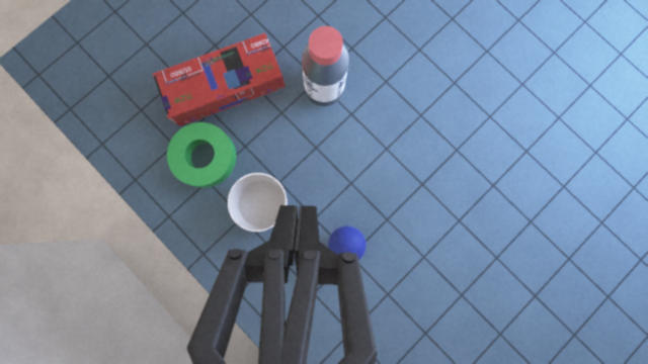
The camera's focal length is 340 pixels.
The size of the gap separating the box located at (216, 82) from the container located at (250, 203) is 88mm.
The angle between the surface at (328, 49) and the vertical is 90°.
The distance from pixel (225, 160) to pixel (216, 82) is 83mm.
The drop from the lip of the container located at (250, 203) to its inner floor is 28mm.
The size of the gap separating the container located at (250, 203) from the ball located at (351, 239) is 53mm.
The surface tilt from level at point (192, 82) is 0°.
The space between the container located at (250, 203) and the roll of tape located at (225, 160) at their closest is 21mm.
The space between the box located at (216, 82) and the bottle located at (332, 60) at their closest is 22mm.
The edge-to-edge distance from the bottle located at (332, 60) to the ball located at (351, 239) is 139mm.
